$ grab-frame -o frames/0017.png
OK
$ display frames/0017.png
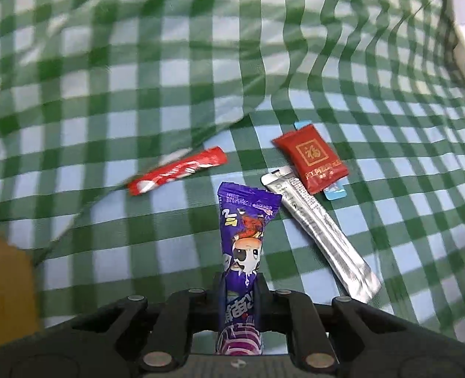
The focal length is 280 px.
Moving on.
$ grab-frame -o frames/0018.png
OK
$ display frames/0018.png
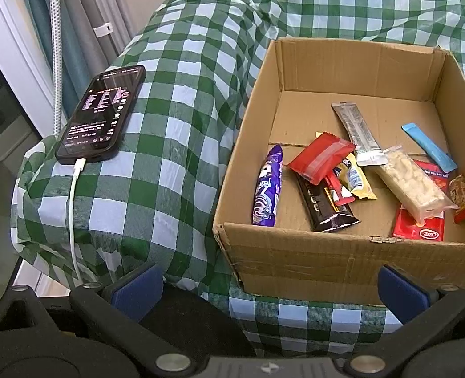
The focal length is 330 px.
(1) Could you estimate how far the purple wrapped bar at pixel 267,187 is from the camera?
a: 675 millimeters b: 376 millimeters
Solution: b
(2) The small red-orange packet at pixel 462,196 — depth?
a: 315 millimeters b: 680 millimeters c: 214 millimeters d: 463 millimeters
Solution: a
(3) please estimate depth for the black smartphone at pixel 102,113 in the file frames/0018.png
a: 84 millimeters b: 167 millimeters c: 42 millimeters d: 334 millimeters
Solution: d
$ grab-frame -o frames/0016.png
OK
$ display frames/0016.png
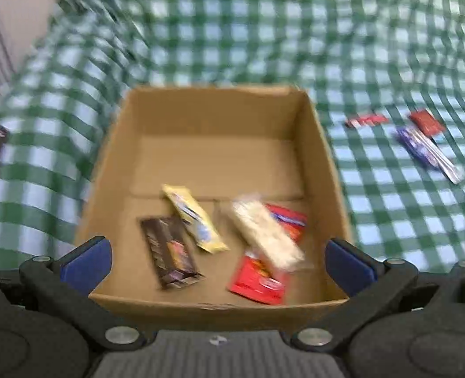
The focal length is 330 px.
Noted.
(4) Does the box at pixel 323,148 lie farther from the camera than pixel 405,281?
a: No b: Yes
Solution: b
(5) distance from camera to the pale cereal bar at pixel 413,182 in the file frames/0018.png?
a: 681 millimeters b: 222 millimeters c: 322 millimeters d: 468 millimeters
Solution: c
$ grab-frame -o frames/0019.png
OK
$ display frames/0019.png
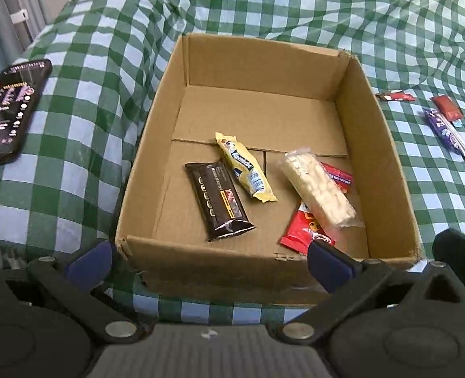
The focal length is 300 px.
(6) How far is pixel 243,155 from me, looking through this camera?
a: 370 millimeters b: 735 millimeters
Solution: a
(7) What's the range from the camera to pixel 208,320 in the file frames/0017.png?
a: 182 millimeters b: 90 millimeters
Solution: b
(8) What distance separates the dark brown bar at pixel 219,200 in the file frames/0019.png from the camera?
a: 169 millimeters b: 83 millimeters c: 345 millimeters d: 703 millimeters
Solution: c
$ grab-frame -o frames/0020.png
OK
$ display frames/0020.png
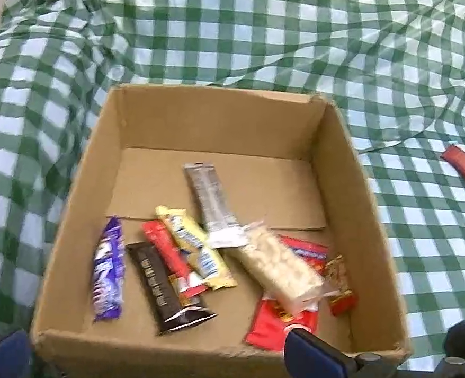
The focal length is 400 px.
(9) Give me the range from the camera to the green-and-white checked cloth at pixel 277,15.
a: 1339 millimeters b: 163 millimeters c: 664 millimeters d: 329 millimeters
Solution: c
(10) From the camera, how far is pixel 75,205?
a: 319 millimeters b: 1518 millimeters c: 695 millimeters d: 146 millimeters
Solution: a
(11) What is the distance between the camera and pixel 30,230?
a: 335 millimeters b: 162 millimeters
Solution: a
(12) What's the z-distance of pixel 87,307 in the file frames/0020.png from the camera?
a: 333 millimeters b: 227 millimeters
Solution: a
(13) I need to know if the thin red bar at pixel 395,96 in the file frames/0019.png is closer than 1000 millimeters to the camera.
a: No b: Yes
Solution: b
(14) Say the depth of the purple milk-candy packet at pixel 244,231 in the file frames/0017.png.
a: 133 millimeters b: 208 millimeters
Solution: a
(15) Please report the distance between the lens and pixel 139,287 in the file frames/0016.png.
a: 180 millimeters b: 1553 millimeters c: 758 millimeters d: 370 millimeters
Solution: d
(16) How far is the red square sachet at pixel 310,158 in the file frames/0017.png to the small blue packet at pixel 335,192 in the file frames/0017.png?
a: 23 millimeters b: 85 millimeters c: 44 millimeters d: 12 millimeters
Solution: c
